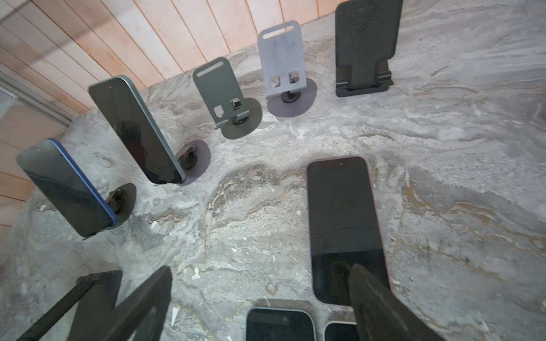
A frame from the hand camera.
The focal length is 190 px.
Prompt: Which way, right or left, would I slide the gripper in a photo edit to move it toward the blue-edged phone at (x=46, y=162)?
Response: left

Prompt: Which way should the gripper move sideways to bump into the blue-edged phone, left or right, from the camera's view?
Response: left

Prompt: Is it false that the small black stand at (x=366, y=19) sits left of the photo's centre?
Response: yes

